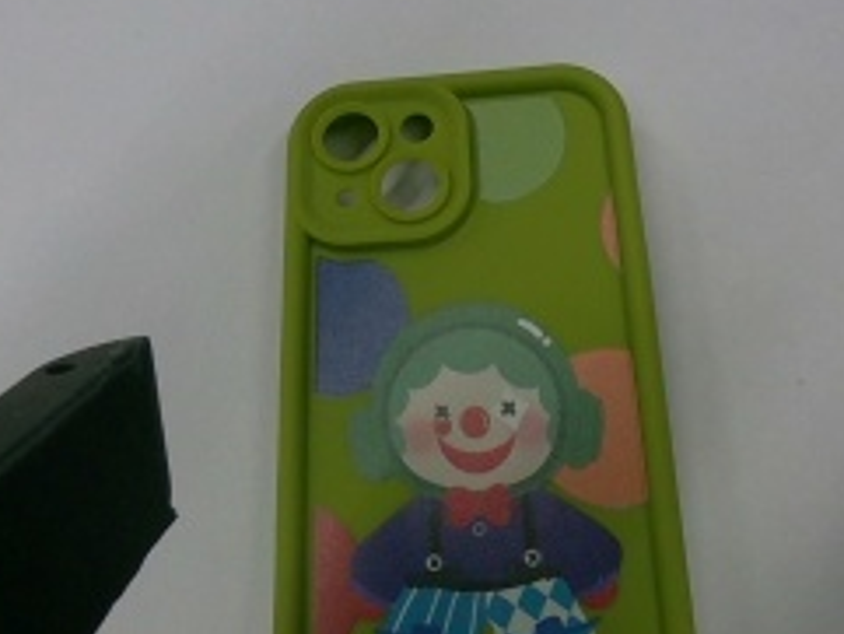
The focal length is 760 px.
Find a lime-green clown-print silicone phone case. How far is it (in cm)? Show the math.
Location: (485, 607)
Edge pixels: (285, 397), (663, 397)
Apparent size = 663 − 285 = 378 px
Physical size ≈ 7.5 cm
Depth = focal length × physical size ÷ apparent size = 760 × 7.5 ÷ 378 = 15.1 cm
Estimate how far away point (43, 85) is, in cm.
20.1
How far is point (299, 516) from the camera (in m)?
0.15
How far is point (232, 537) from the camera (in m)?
0.16
